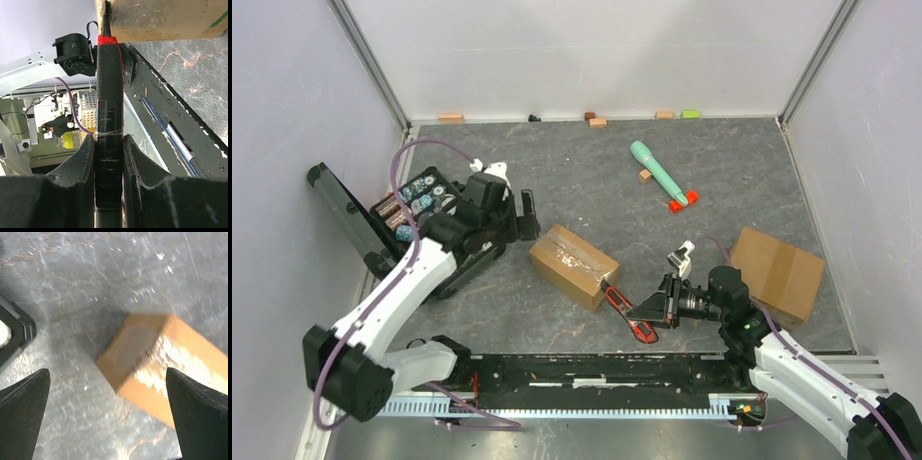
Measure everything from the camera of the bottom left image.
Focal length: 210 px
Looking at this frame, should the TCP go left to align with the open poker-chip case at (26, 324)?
yes

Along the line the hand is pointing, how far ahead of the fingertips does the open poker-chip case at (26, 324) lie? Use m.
around 0.079 meters

